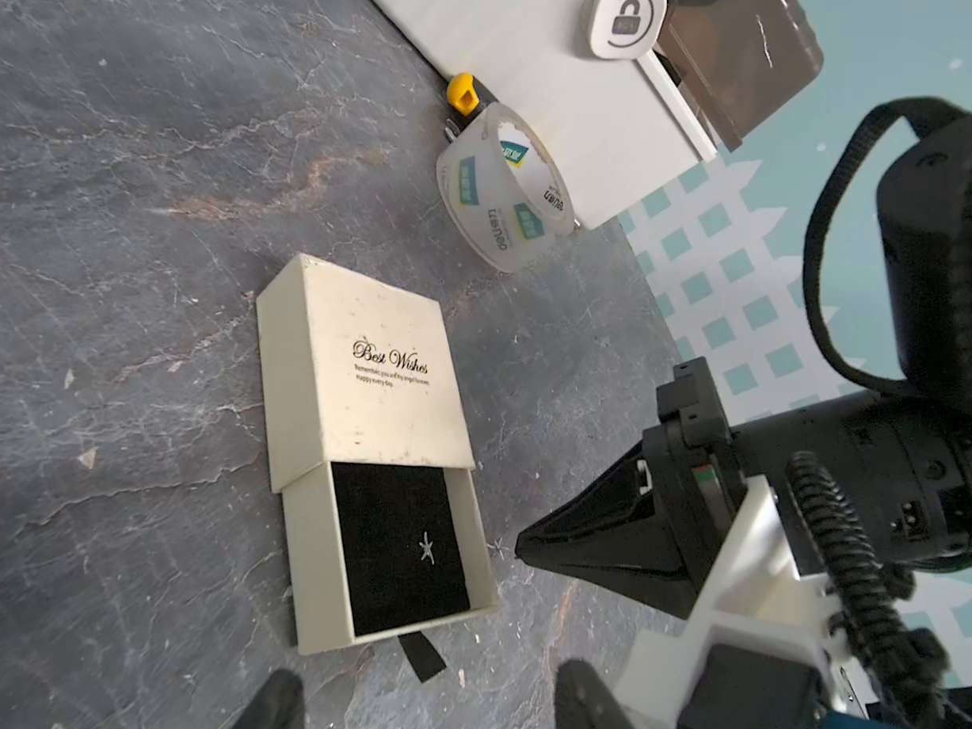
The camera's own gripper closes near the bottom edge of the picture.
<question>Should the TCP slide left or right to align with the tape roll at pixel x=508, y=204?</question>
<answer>Right</answer>
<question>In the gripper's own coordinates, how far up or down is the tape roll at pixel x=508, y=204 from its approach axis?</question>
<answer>Up: 1.4 inches</answer>
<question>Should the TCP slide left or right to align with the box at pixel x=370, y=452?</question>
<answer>Left</answer>
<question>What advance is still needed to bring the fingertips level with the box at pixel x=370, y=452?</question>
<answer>3.9 inches</answer>
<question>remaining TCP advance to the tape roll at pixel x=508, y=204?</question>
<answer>12.3 inches</answer>
